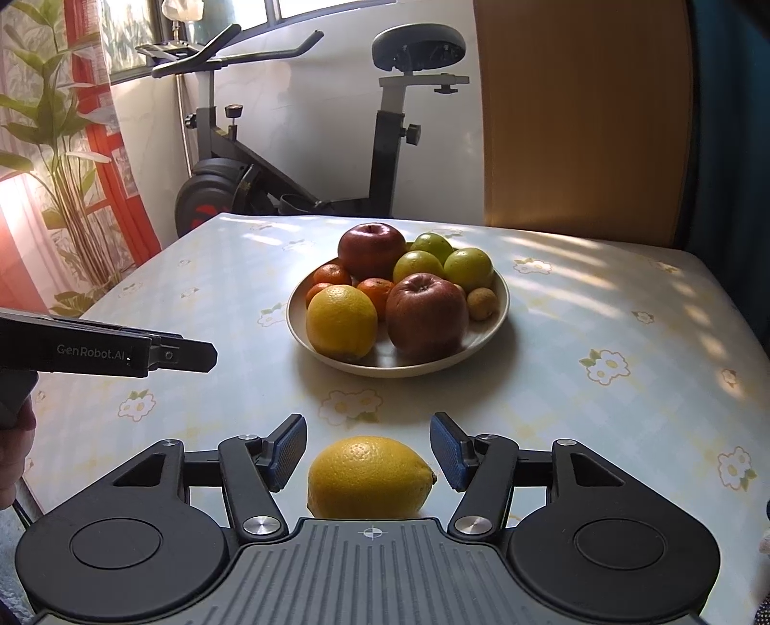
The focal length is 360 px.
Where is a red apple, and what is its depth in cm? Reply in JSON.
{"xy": [426, 309], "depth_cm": 24.5}
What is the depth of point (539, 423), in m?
0.220
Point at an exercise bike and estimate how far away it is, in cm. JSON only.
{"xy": [231, 179], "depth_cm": 96.4}
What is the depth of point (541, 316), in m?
0.306
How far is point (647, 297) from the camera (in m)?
0.304
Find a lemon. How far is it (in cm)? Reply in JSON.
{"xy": [362, 476], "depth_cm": 15.6}
